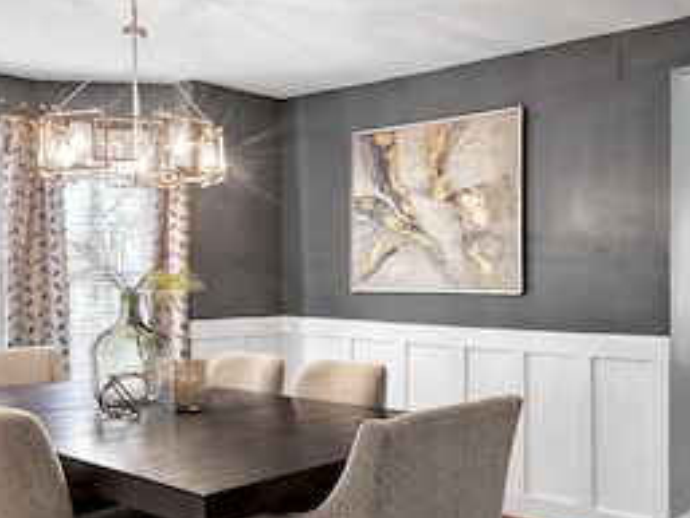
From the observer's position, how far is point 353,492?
1.91 m

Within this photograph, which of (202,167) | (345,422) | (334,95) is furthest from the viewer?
(334,95)

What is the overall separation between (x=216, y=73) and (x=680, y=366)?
313 centimetres

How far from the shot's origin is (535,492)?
13.3ft

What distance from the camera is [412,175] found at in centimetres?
473

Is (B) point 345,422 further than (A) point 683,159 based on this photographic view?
No

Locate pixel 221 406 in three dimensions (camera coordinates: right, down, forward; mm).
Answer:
(-437, 554, 3196)

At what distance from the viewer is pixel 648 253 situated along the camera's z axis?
362 cm

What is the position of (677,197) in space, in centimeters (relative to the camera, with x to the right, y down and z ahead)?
(154, -29, 359)

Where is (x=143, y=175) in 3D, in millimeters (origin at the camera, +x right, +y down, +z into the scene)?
(-717, -306, 3269)

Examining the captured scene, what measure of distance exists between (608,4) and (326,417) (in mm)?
2085

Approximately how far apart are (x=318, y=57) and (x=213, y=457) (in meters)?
2.79

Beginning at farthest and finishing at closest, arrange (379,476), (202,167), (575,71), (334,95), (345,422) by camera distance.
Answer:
(334,95) → (575,71) → (202,167) → (345,422) → (379,476)

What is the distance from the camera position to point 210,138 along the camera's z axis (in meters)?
3.27

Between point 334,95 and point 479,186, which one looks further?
point 334,95

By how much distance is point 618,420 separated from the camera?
370 centimetres

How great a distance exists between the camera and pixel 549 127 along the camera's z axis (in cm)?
406

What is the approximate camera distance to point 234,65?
4.84 meters

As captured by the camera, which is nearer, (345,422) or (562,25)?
(345,422)

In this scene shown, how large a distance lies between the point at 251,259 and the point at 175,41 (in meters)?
1.61

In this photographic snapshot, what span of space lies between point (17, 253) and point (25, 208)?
10.3 inches

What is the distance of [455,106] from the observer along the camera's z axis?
4527 millimetres

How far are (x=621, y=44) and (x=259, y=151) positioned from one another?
8.58 ft
